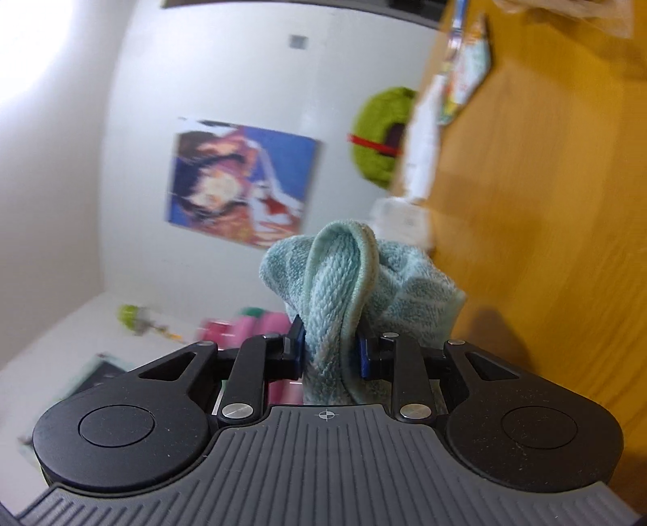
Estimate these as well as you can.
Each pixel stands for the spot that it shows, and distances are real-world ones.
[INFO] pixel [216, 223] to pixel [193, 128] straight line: 597 millimeters
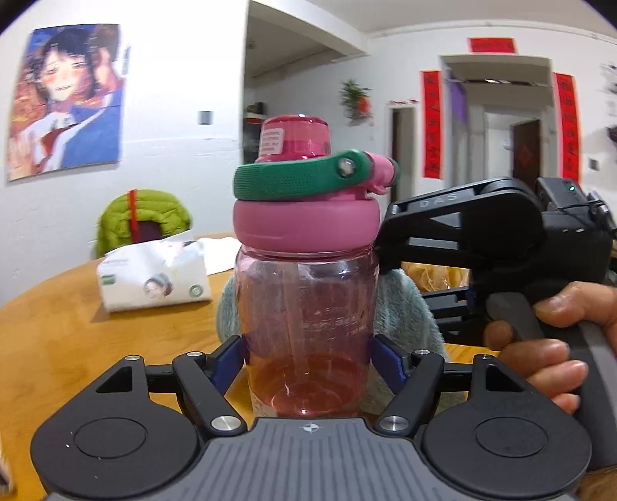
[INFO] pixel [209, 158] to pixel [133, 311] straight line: 1523 millimeters
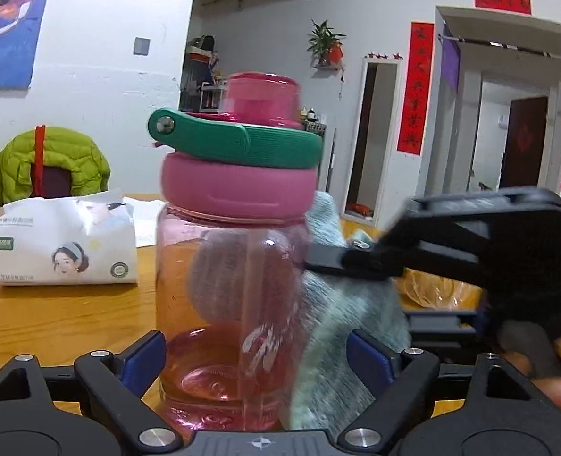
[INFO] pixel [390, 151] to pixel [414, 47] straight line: 888 millimeters
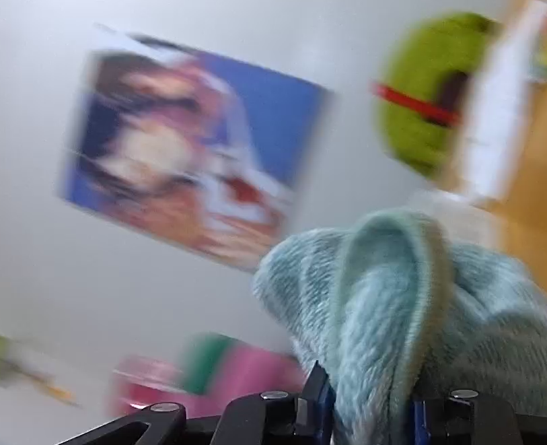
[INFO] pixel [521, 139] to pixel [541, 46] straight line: 91 millimeters
